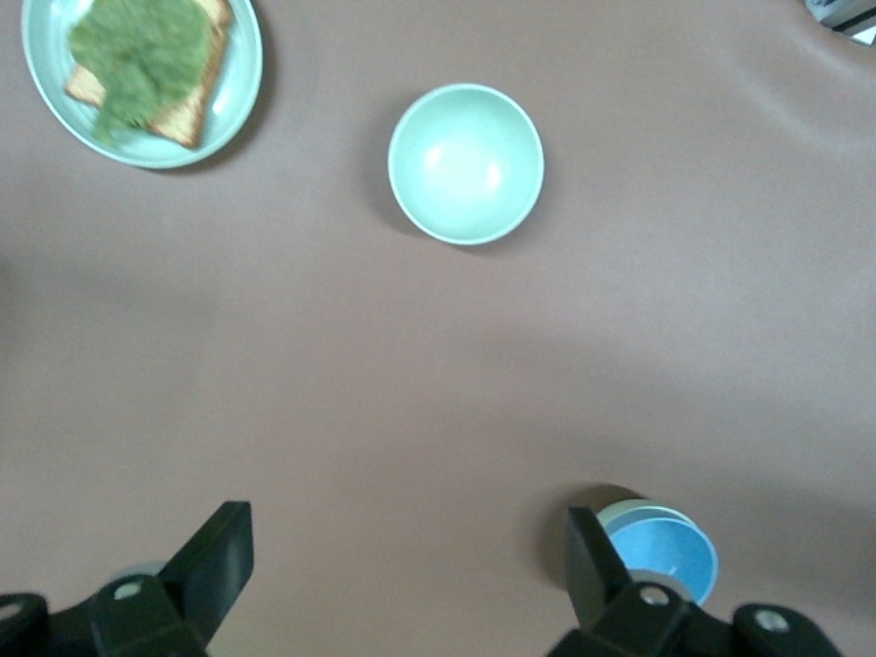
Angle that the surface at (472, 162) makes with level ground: 4 degrees
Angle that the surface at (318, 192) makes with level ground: 0 degrees
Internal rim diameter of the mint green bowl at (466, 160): 13 cm
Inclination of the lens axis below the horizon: 80 degrees
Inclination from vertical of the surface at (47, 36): 62 degrees
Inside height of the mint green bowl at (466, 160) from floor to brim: 4 cm
